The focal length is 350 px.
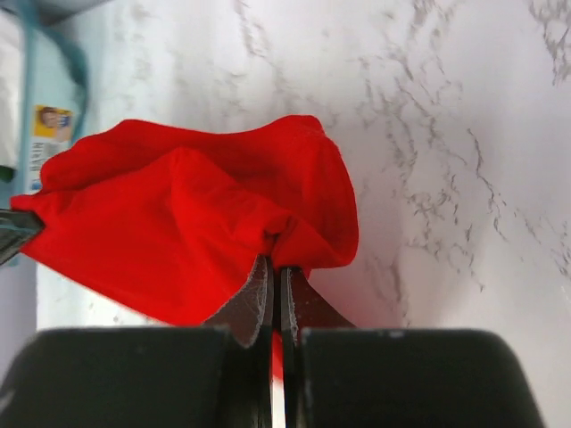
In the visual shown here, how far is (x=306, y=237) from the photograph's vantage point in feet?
0.448

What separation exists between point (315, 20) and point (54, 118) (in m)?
0.379

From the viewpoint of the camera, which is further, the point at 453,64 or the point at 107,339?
the point at 453,64

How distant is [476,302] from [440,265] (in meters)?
0.030

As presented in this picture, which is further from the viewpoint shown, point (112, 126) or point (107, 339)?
point (112, 126)

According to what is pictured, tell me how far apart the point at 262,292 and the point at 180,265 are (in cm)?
12.5

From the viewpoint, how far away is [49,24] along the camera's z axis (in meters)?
0.529

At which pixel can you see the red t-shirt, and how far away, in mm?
(196,214), 183 mm

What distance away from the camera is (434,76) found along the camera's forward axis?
22.1 cm

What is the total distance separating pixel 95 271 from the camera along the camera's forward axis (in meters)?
0.231

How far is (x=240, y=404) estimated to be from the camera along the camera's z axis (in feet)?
0.159

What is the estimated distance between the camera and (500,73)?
19.9 cm

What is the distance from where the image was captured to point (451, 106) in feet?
0.707

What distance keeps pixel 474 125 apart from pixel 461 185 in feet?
0.121

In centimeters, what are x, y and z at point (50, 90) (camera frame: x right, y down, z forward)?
(-30.1, -16.1, 44.5)

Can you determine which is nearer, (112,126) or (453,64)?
(453,64)

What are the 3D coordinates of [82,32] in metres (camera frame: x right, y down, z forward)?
(-0.290, -0.263, 0.497)

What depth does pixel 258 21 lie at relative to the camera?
0.304 meters
